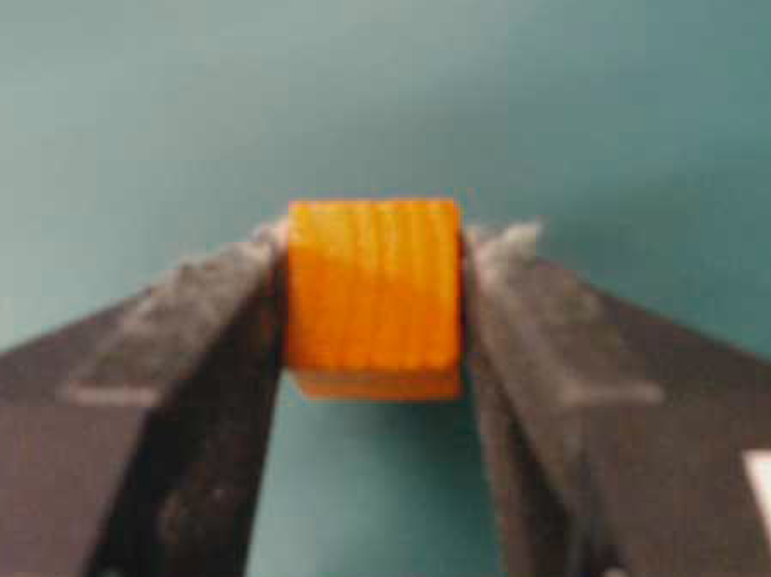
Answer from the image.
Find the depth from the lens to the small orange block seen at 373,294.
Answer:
138 mm
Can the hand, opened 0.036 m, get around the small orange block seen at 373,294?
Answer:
yes
